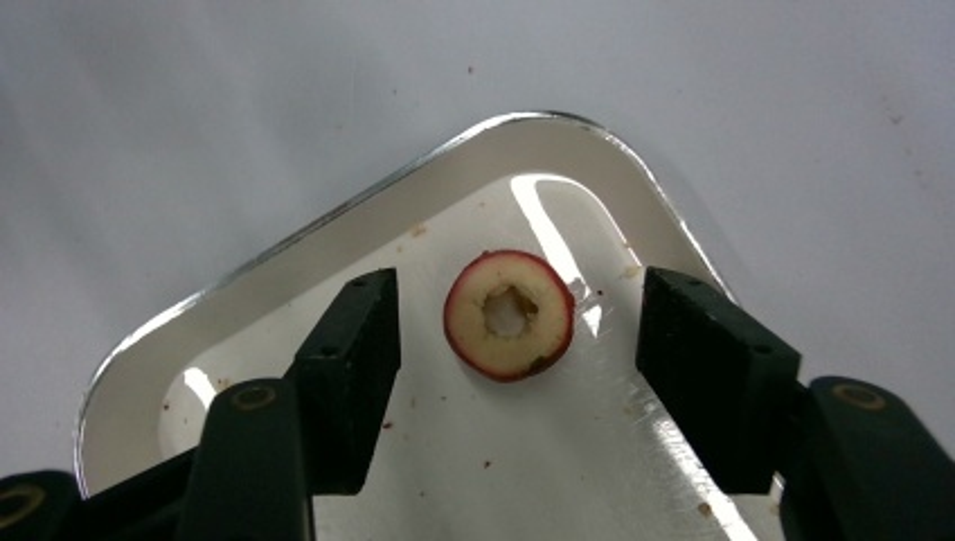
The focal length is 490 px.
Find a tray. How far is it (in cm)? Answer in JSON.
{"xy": [548, 456], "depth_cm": 11.9}
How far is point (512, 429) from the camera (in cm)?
12.1
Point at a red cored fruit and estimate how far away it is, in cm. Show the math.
Location: (507, 305)
Endpoints: (463, 270), (554, 361)
Apparent span = sqrt((554 - 463)**2 + (361 - 270)**2) = 129 px
Real span ~ 2.8 cm
Distance from the camera = focal length * real span / apparent span = 490 * 2.8 / 129 = 10.6 cm
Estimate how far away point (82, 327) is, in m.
0.138
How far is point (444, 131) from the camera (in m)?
0.134
